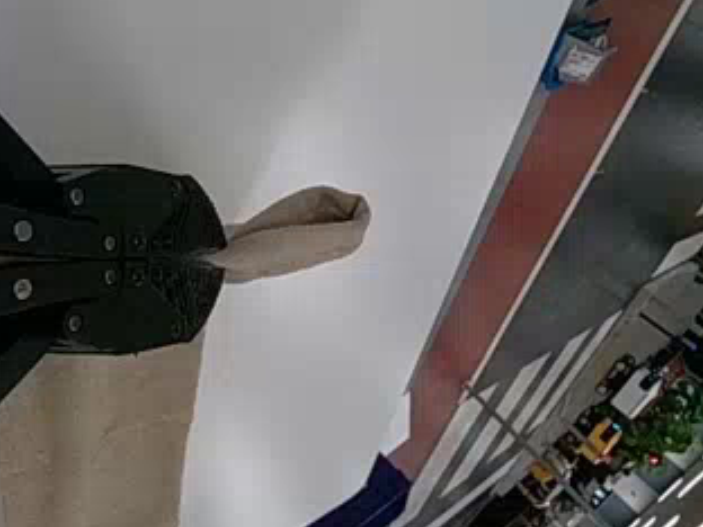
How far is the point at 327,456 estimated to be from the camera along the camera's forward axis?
2.570ft

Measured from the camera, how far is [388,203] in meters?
0.494

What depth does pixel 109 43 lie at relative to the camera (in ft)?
0.886

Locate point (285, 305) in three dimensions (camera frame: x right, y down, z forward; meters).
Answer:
(-0.065, 0.041, 0.492)

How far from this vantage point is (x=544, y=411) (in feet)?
19.883

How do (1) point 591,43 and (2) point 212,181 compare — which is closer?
(2) point 212,181

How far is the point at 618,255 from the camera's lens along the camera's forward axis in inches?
165.26

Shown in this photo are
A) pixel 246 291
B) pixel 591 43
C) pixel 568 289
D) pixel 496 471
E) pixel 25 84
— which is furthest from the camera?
pixel 496 471

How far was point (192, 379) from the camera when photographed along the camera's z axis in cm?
45.7

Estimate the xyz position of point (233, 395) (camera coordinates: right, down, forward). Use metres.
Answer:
(-0.124, 0.140, 0.529)

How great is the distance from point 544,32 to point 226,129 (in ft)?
1.136

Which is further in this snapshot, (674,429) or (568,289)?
(674,429)

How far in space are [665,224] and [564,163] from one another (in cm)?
270.2

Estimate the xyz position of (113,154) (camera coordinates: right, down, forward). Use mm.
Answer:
(-144, -67, 307)

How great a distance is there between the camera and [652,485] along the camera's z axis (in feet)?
29.403

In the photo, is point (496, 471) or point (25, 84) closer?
point (25, 84)

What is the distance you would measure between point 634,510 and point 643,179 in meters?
8.377

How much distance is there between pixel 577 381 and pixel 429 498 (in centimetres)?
268.6

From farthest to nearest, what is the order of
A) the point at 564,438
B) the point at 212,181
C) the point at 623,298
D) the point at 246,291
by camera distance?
the point at 564,438, the point at 623,298, the point at 246,291, the point at 212,181

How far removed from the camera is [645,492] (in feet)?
29.454

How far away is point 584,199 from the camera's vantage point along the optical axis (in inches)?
119.17

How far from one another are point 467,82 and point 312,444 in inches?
21.15

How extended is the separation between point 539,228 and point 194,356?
111.66 inches
